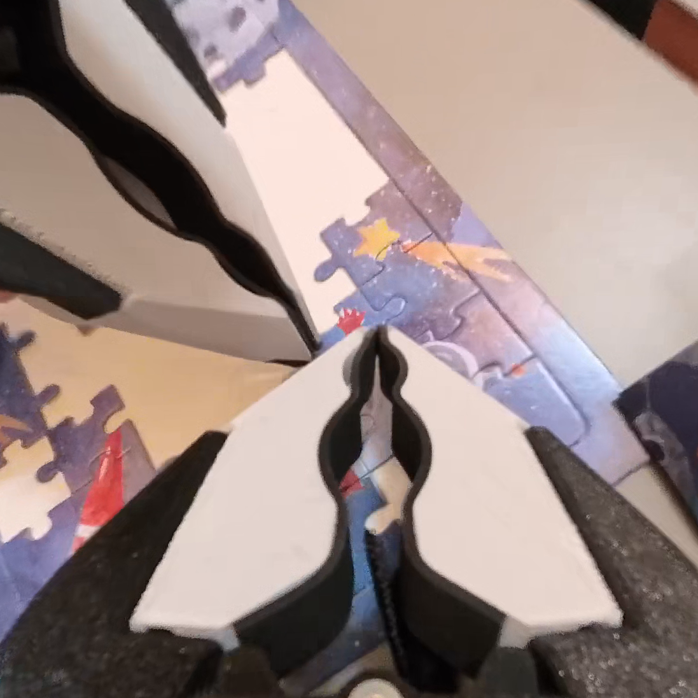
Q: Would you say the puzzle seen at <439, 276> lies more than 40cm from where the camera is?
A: no
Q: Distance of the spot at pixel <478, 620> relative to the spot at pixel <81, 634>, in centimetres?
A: 4.9
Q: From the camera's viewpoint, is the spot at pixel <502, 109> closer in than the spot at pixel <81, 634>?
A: no
